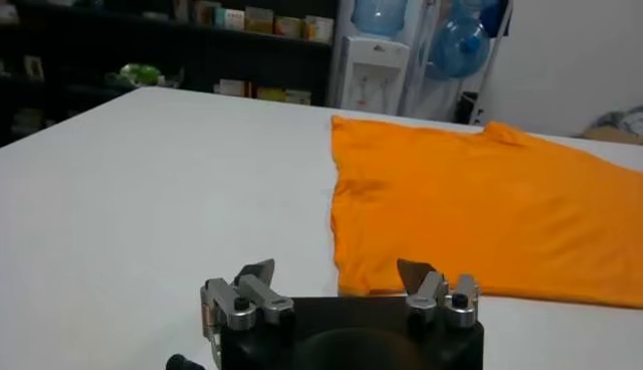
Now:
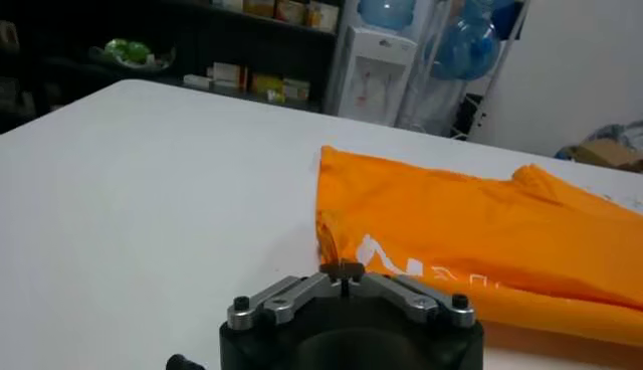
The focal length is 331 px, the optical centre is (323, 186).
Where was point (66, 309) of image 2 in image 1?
[116, 232]
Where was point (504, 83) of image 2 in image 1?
[500, 80]
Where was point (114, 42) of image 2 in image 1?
[127, 67]
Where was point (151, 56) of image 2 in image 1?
[161, 77]
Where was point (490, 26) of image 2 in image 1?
[479, 26]
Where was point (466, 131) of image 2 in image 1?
hidden
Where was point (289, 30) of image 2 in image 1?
[288, 43]
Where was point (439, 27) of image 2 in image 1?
[430, 30]
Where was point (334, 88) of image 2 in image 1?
[334, 95]
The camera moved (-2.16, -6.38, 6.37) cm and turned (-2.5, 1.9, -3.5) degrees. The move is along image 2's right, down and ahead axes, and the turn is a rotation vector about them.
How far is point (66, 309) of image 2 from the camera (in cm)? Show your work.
Match in image 1: (116, 232)
Lens distortion: small
Corrected for the turn = (116, 232) rotated by (2.5, -1.9, 3.5) degrees = (99, 205)
Shift in y = 205 - 309 = -104 px
Pixels from centre = 205 - 186 = 19 px
Depth = (focal length · move down - pixels from centre · move ahead) / shift = (331 · (-6.38) - 19 · 6.37) / (-104) = (-2111.78 - 121.03) / (-104) = -2232.81 / (-104) = 21.5 cm
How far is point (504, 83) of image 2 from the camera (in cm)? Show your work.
Match in image 1: (500, 80)
Lens distortion: small
Corrected for the turn = (500, 80) rotated by (2.5, -1.9, 3.5) degrees = (495, 77)
Shift in x = 495 - 504 = -9 px, too small to triangulate
Depth by eye ≈ 196.3 cm
